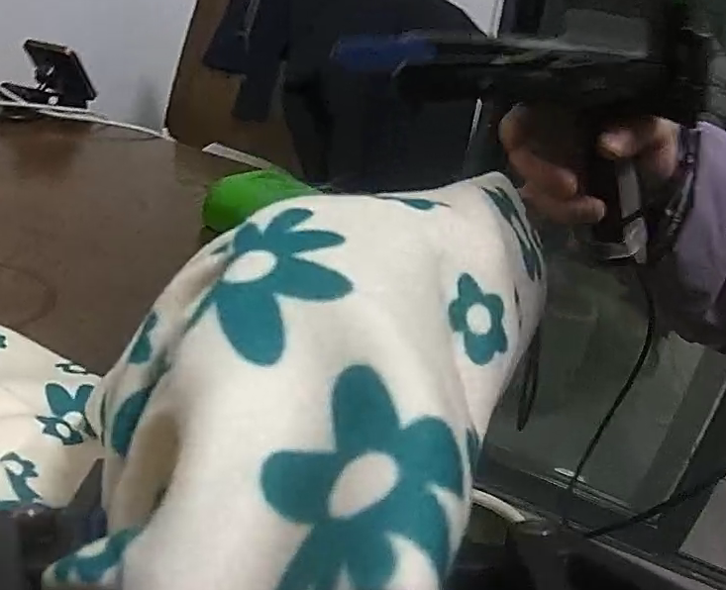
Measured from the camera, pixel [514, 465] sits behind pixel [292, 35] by 553 mm.
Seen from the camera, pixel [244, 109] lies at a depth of 1020 mm.
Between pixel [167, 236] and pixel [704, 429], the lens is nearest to pixel [167, 236].
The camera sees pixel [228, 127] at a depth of 1029 mm.
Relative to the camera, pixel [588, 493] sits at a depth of 1507 mm.
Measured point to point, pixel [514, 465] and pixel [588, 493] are 180 mm apart.
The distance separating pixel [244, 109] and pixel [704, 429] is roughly 1100 mm.
